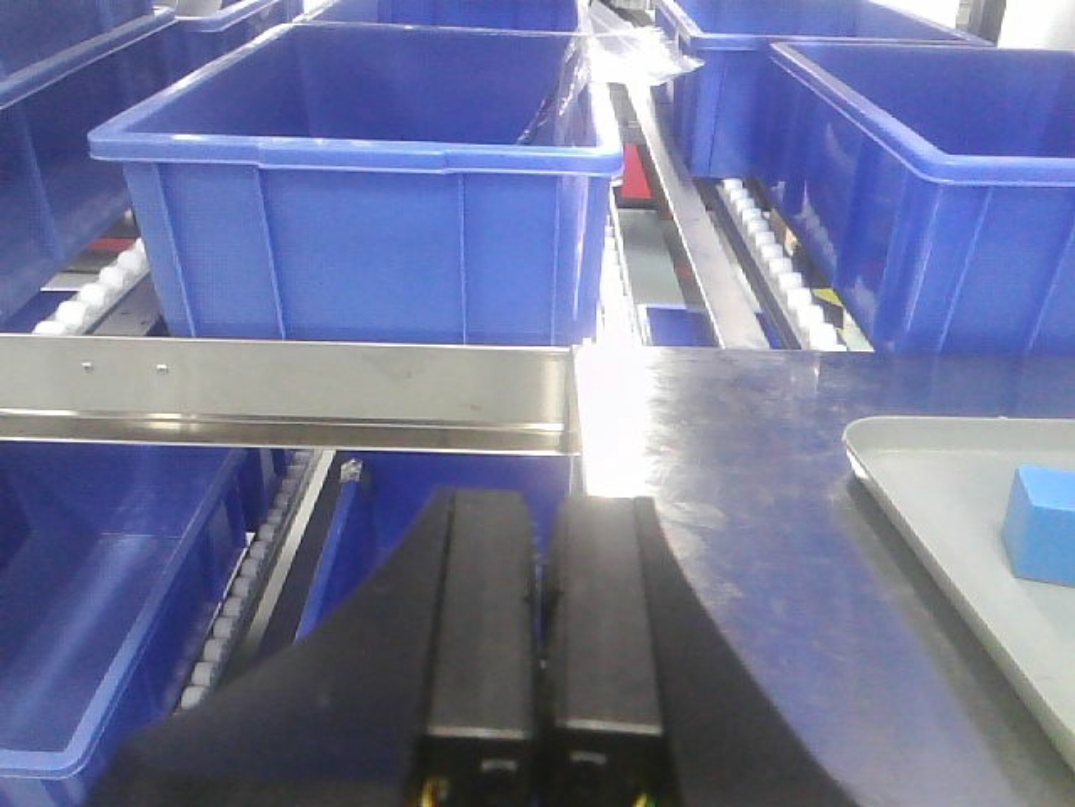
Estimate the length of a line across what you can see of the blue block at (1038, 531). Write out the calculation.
Actual size ~ 4.8 cm
Edge pixels: (1038, 466), (1038, 580)
Size in pixels = 580 - 466 = 114 px
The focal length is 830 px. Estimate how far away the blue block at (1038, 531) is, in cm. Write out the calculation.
Distance = focal length * actual size / size in pixels = 830 * 4.8 / 114 = 34.9 cm
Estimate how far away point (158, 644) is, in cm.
106.1
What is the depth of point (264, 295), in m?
0.57
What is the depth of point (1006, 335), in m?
0.59
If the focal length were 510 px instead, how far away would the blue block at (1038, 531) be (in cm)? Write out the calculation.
Distance = focal length * actual size / size in pixels = 510 * 4.8 / 114 = 21.5 cm
